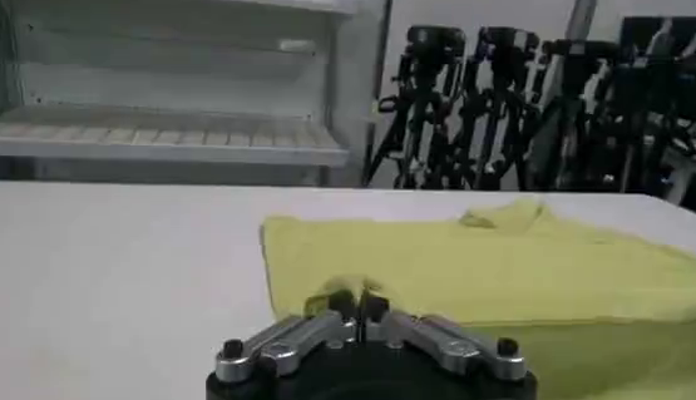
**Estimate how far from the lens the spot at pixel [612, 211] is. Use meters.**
0.681 m

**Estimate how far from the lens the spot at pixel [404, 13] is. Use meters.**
1.554 m

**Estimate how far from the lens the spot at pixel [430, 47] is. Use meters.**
1.141 m

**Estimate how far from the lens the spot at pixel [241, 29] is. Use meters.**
1.242 m

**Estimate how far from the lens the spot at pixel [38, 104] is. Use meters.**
1.161 m

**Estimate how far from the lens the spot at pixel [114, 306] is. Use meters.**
0.315 m

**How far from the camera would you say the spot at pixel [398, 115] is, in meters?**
1.327 m

